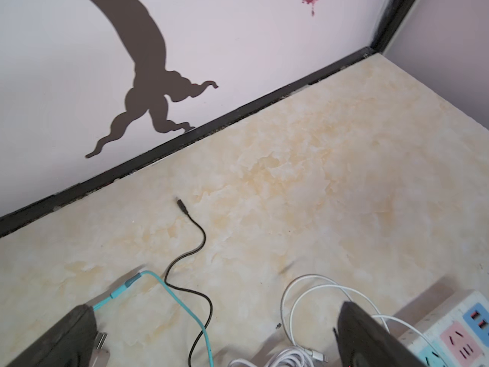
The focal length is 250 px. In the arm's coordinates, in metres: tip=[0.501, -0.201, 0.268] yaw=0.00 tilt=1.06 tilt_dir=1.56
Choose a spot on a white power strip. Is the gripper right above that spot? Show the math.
White power strip: at (487, 354)
Going straight down, the gripper lands at: (207, 347)
Gap right in the image ≈ 0.317 m
Gap up in the image ≈ -0.012 m
Image right, in the arm's axes = (cos(yaw), sin(yaw)) = (cos(0.00), sin(0.00)) = (1.000, 0.000)
Image up, in the arm's axes = (-sin(yaw), cos(yaw)) = (0.000, 1.000)
Move = gap right · image right + gap up · image up = 0.317 · (1.000, 0.000) + (-0.012) · (0.000, 1.000) = (0.317, -0.012) m
Target = tip + move = (0.501, -0.201) + (0.317, -0.012) = (0.818, -0.213) m
Distance to move = √(0.317² + (-0.012)²) = 0.317 m
Lined up (within 0.02 m)? 0.317 ≥ 0.02, so no
